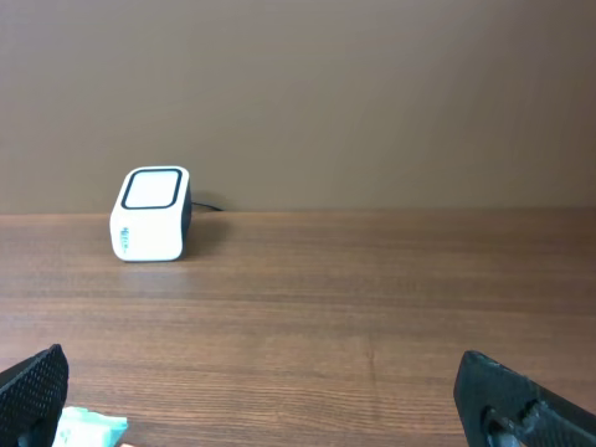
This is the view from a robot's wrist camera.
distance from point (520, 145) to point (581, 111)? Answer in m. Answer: 0.082 meters
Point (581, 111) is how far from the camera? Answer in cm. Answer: 57.2 centimeters
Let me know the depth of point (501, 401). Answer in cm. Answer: 8.2 centimeters
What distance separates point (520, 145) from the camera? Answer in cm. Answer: 59.3 centimeters
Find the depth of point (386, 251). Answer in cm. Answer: 51.8 centimeters
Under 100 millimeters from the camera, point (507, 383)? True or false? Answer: true
